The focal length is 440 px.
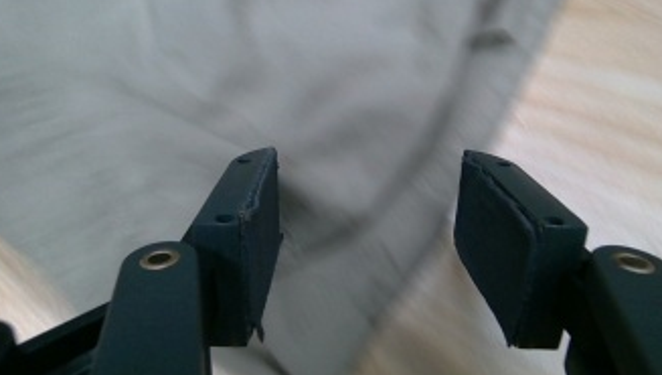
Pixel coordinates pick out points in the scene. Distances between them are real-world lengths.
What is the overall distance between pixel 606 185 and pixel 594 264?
6.2 cm

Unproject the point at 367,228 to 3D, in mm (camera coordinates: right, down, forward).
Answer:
(10, 11, 119)

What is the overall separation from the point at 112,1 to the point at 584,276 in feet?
0.574

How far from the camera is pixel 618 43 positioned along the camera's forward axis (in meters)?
0.136

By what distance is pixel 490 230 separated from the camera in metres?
0.084

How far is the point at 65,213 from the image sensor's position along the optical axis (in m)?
0.130

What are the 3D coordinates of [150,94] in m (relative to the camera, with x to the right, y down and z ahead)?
(-0.059, -0.031, 0.144)

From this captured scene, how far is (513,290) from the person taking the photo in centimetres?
7.6

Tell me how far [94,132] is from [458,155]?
0.113 meters

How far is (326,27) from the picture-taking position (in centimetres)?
14.7

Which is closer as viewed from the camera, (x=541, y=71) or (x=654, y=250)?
(x=654, y=250)

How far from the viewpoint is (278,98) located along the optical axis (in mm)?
138

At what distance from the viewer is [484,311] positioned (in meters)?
0.108

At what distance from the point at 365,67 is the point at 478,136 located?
0.135 ft

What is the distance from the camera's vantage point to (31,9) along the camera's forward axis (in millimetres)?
164

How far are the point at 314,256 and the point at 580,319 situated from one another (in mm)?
62

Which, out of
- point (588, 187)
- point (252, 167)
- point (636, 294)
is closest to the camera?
point (636, 294)

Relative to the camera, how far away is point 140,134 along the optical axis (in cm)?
13.7

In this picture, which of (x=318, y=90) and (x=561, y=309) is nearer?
(x=561, y=309)

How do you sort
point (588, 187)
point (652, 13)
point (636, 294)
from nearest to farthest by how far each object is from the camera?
point (636, 294)
point (588, 187)
point (652, 13)

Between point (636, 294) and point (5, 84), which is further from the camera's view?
point (5, 84)

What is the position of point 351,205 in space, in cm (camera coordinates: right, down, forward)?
(0.6, 0.5, 12.0)

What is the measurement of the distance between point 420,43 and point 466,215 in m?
0.070
